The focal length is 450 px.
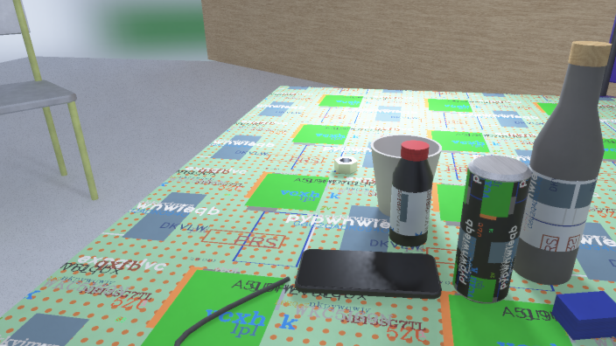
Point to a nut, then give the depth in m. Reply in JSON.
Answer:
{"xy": [346, 165], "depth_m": 0.703}

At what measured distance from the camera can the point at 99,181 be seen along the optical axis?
2203 millimetres

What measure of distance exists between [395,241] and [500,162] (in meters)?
0.172

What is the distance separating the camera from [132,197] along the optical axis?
2.036m

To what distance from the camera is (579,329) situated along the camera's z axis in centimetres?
36.7

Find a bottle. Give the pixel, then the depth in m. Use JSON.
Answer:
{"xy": [563, 171], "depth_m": 0.394}

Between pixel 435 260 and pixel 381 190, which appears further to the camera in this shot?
pixel 381 190

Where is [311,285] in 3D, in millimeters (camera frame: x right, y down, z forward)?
(3, 110, 441)

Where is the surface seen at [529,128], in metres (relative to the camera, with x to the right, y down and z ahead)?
(0.451, -0.090, 0.896)

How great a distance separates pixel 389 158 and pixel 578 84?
0.215 m

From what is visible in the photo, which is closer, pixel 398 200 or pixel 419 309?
pixel 419 309

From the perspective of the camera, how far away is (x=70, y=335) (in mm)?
402

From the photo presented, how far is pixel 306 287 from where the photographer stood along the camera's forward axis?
0.440 meters

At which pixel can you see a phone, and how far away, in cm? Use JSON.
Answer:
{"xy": [368, 273], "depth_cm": 45.5}

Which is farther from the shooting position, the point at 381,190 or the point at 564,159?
the point at 381,190

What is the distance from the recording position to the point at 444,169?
71.8 cm

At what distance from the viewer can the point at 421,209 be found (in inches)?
19.44

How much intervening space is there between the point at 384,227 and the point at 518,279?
0.540 feet

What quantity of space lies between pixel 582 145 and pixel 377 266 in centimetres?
22.3

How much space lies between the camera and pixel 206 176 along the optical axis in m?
0.712
